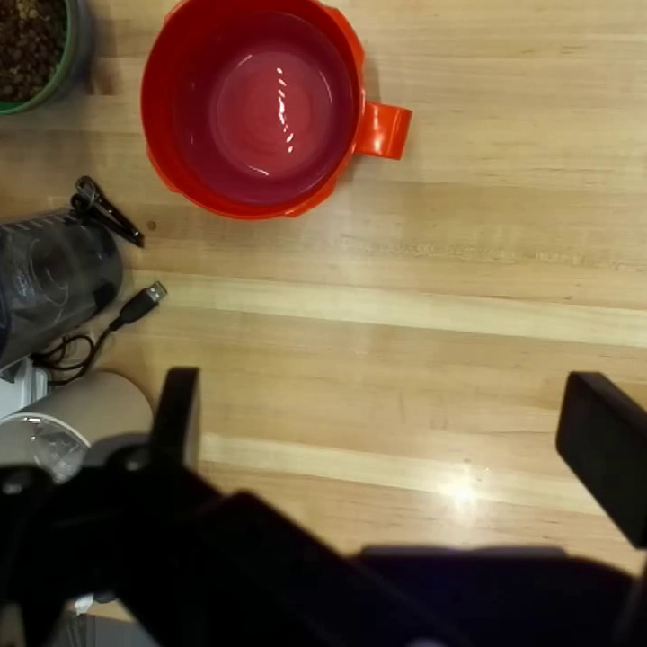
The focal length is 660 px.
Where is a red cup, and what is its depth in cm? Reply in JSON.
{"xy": [258, 115], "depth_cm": 47.0}
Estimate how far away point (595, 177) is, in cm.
43.9
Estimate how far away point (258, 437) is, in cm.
54.2
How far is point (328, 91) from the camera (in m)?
0.455
